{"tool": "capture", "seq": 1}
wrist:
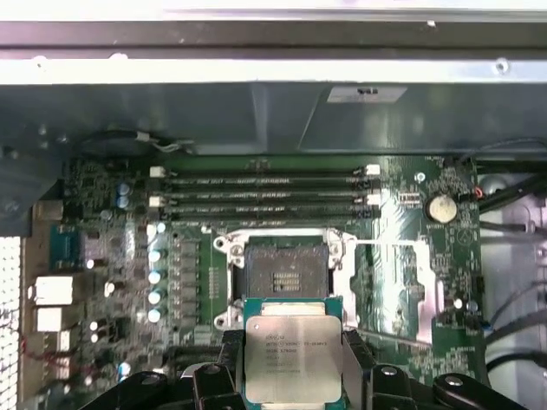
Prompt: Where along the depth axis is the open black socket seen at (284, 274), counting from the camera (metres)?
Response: Close to 0.243 metres.

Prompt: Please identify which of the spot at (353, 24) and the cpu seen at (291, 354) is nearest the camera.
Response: The spot at (353, 24), by the look of it.

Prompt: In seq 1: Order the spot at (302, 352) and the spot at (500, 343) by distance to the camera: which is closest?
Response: The spot at (302, 352).

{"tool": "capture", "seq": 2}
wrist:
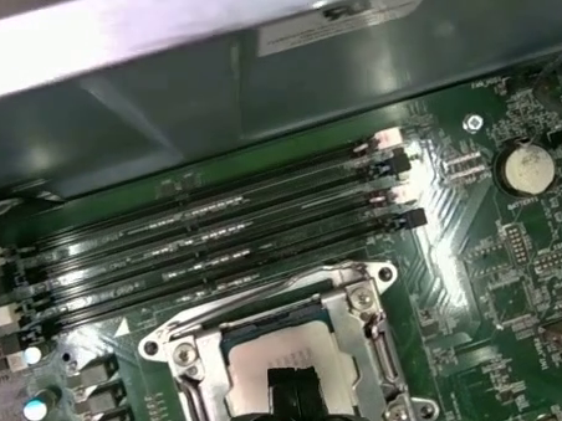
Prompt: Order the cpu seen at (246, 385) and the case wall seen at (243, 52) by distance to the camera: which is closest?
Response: Pretty sure it's the case wall.

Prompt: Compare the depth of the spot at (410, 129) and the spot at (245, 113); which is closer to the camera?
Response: The spot at (245, 113) is the nearer one.

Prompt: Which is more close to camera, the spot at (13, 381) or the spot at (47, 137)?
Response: Pretty sure it's the spot at (47, 137).

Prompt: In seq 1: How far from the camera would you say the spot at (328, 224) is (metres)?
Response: The depth is 0.247 metres.

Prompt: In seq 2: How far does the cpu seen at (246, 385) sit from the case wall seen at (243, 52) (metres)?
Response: Roughly 0.135 metres.

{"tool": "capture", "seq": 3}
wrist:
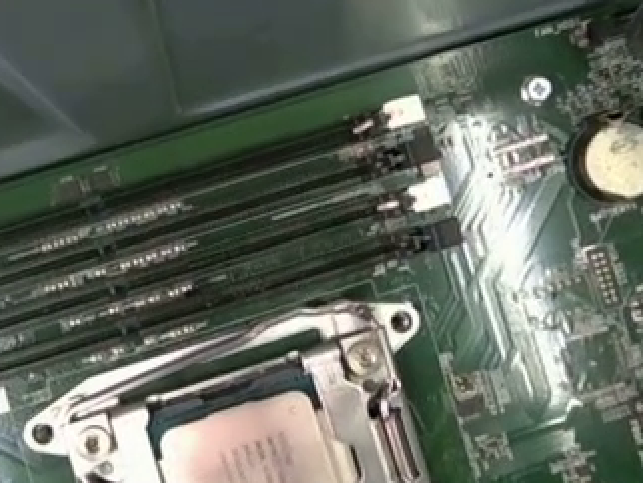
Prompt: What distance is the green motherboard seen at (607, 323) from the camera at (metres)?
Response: I'd estimate 0.215 metres.

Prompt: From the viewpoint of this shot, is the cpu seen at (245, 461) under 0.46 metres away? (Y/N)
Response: Y

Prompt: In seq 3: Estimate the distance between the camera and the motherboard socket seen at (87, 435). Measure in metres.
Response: Close to 0.190 metres.

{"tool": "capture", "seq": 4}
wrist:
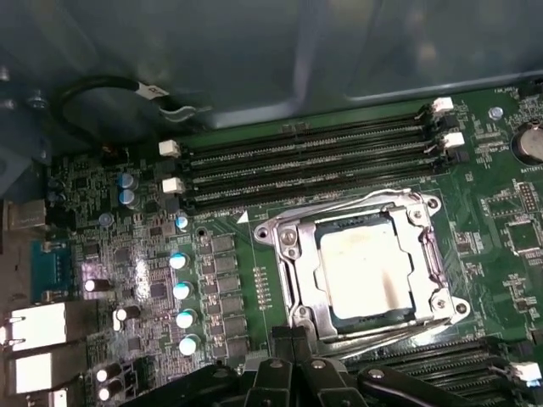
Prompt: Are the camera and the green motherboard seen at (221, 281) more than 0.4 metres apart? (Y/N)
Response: N

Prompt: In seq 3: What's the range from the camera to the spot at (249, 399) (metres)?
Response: Its depth is about 0.194 metres.

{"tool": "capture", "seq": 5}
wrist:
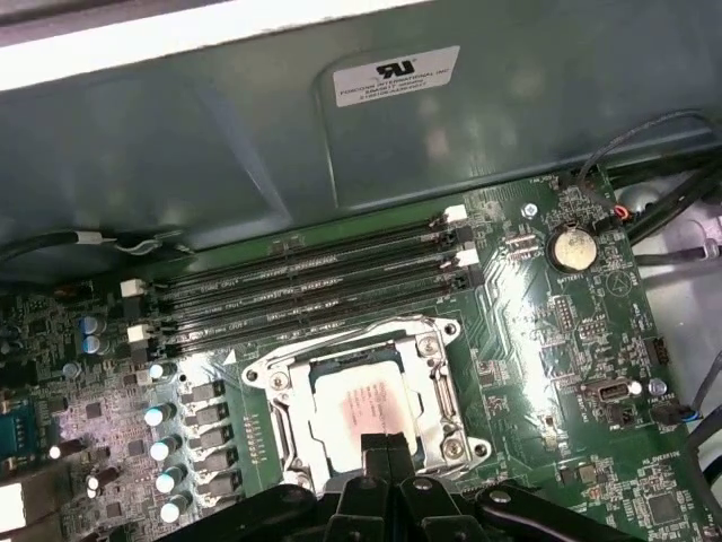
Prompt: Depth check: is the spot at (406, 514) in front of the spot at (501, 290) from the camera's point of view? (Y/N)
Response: Y

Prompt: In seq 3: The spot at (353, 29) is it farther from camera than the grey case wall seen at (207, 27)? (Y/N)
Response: Y

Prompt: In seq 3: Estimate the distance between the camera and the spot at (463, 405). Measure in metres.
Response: Depth: 0.209 metres.

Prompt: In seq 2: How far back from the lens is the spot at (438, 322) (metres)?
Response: 0.197 metres.

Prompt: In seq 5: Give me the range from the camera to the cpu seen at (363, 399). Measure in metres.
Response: Estimated at 0.198 metres.

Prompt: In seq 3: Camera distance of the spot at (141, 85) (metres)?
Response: Depth: 0.145 metres.

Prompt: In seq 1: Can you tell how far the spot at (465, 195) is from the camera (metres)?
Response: 0.248 metres, roughly.

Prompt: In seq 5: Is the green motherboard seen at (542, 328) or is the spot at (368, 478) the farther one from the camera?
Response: The green motherboard seen at (542, 328), by depth.

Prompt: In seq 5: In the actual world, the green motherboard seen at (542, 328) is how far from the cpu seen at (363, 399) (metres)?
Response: About 0.090 metres, straight-line.

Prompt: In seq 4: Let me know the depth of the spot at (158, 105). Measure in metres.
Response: Roughly 0.161 metres from the viewpoint.

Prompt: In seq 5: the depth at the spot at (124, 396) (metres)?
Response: It's roughly 0.205 metres from the lens.

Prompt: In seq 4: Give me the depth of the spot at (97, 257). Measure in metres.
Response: Maybe 0.176 metres.

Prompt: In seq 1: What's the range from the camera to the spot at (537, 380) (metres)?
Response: The depth is 0.258 metres.

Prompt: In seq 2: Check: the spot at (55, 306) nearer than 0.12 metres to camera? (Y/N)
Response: N

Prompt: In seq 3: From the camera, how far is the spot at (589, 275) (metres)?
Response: Maybe 0.214 metres.

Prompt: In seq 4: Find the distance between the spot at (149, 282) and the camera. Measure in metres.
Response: I'd estimate 0.174 metres.

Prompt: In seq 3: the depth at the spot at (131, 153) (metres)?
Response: It's 0.196 metres away.

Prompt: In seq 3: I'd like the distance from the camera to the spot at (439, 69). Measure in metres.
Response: Roughly 0.209 metres.

